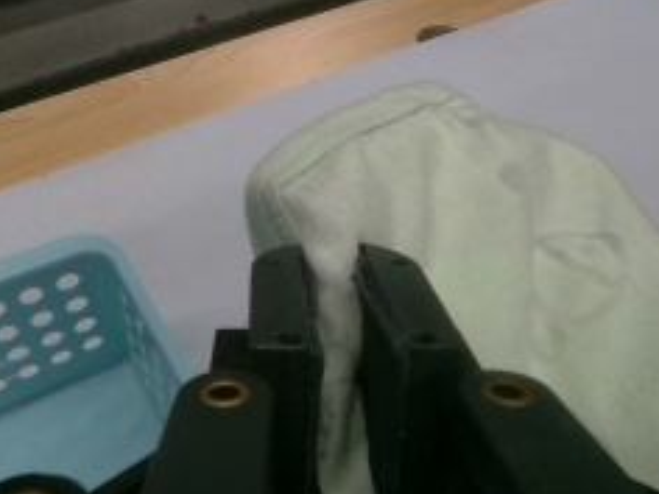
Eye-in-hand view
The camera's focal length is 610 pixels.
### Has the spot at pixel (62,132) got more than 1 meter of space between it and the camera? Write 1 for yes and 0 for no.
0

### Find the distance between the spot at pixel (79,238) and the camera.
0.23 meters

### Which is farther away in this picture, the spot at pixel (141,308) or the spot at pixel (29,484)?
the spot at pixel (141,308)

